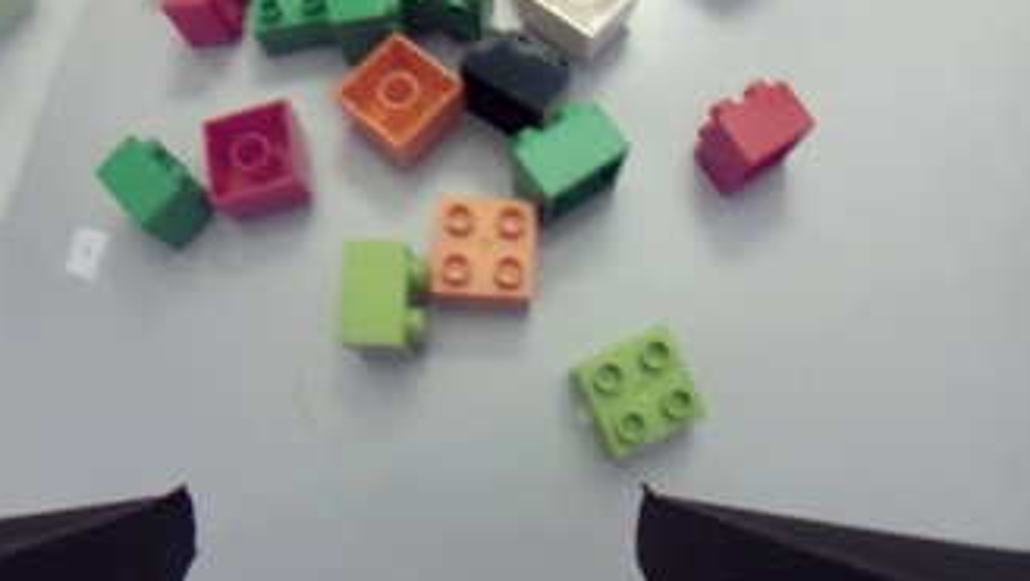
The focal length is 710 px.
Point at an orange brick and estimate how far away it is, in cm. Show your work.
Location: (482, 259)
Edges: (435, 246), (536, 254)
Apparent span = √((536 - 435)² + (254 - 246)²) = 101 px
True span ≈ 3.1 cm
Distance from the camera = focal length · true span / apparent span = 710 · 3.1 / 101 = 21.8 cm
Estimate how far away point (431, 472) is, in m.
0.23
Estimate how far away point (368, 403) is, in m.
0.23
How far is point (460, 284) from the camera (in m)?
0.22
